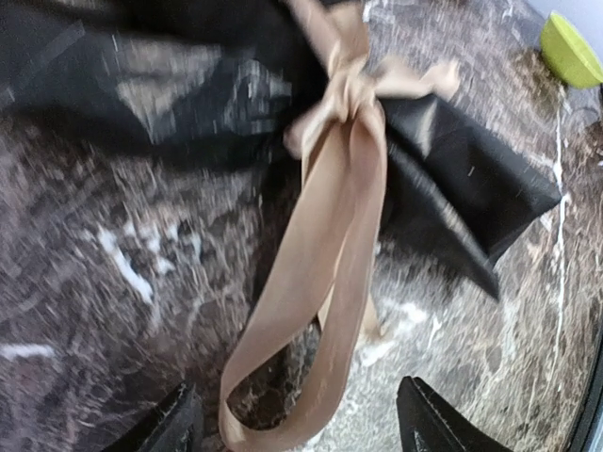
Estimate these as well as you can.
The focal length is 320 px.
How far is pixel 568,131 from me, looking through this camera, in inches? Answer: It's 9.9in away.
Estimate the real-world distance between pixel 568,131 and pixel 223,49. Use inches. Answer: My estimate is 14.1in.
Depth reading at pixel 428,417, in inches? Answer: 2.6in.
Quick one: depth of pixel 223,49, in inches? Answer: 4.3in from the camera.
How far is pixel 480,375 beyond pixel 32,109 as seen from the camera, in inches? Answer: By about 2.3in.
Depth estimate for pixel 410,317, please. Use inches. Answer: 5.9in from the camera.
From where this photo was taken, how far away is pixel 513,95, in inches? Answer: 9.3in, roughly.
Give an estimate of the distance between pixel 410,317 and pixel 480,375. Use inches. Answer: Approximately 2.4in.
